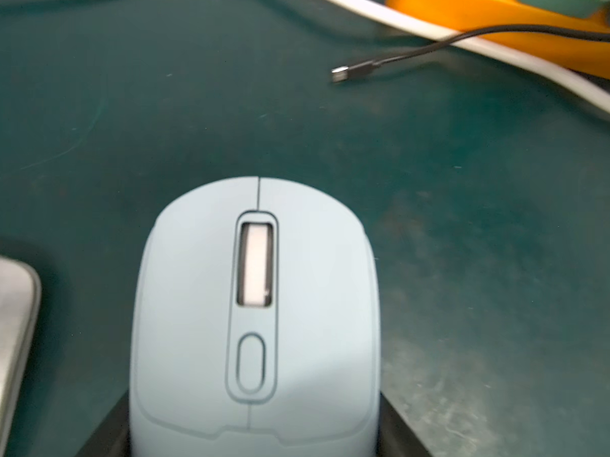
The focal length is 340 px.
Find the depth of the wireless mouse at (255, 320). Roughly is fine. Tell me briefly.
From the lens, the wireless mouse at (255, 320) is about 7 centimetres away.
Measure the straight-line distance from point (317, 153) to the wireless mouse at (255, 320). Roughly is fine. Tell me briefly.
The 3D distance between point (317, 153) and the wireless mouse at (255, 320) comes to 14 centimetres.
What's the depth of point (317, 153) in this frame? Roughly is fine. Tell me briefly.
In this image, the depth of point (317, 153) is roughly 20 centimetres.
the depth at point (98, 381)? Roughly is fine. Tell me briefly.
From where the picture was taken, point (98, 381) is about 16 centimetres away.
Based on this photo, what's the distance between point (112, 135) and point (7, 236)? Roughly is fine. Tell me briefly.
The straight-line distance between point (112, 135) and point (7, 236) is 8 centimetres.
